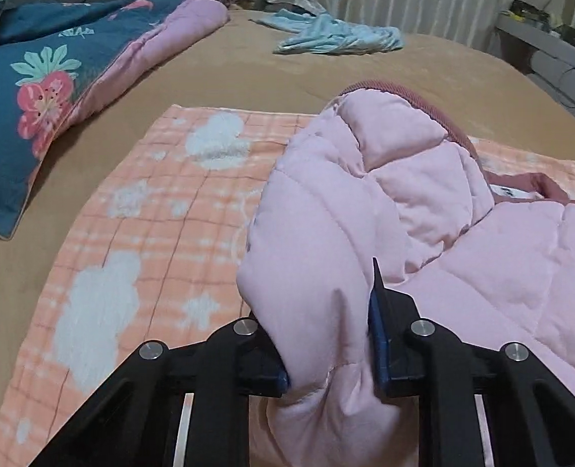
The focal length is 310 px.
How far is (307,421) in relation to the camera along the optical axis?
0.087 metres

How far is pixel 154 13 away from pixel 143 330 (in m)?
0.896

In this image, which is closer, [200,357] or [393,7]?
[200,357]

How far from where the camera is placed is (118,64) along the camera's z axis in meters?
0.476

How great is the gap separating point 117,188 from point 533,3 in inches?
126.34

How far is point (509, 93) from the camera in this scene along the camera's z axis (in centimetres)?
71.5

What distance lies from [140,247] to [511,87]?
1.122m

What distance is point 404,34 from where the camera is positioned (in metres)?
1.119

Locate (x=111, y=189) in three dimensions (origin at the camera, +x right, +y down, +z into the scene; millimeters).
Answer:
(-232, -49, 359)

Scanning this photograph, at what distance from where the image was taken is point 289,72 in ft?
2.096

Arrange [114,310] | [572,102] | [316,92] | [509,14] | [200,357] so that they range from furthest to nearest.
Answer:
[509,14], [572,102], [316,92], [114,310], [200,357]

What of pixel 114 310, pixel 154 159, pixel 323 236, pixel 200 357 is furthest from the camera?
pixel 154 159

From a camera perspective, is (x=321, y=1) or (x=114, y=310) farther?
(x=321, y=1)

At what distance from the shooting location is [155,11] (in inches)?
27.76

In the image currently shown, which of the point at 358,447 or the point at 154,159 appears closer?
the point at 358,447

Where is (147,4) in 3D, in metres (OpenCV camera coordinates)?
(-0.465, -0.669, 0.691)

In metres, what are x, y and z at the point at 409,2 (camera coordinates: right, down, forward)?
(0.895, -1.774, 1.771)

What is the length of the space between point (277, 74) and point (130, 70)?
331 millimetres

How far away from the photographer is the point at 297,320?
0.078 m

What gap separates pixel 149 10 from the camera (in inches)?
26.71

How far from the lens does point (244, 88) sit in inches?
22.41

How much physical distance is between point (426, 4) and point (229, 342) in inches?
105.29

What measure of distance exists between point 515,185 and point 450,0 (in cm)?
238.7
